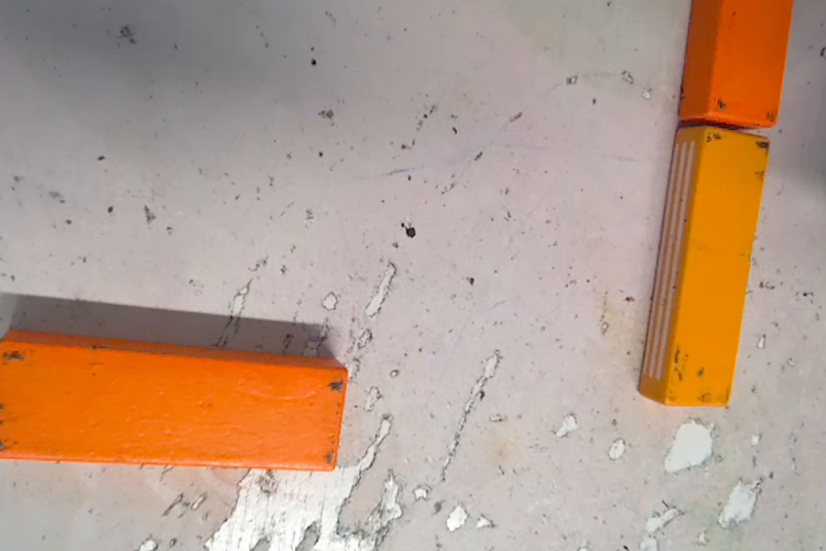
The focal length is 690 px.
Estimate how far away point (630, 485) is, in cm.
24.8
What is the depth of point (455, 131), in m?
0.210
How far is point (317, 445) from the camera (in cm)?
19.5
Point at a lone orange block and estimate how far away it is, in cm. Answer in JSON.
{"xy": [166, 399], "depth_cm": 18.1}
